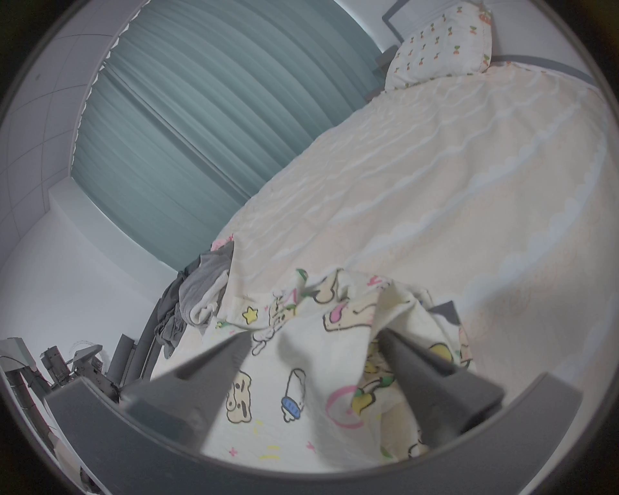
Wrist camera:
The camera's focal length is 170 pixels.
- is the camera less than 0.23 metres away from point 440,289
Reply YES or NO.
- YES.
- Please compare point 159,234 and point 285,169 and say which is nearer to the camera.
- Point 285,169.
- Depth estimate for point 248,117, please.
- Approx. 1.063 metres.
- does point 185,125 sit closer to the lens than point 299,259 does
Reply YES or NO.
- NO.
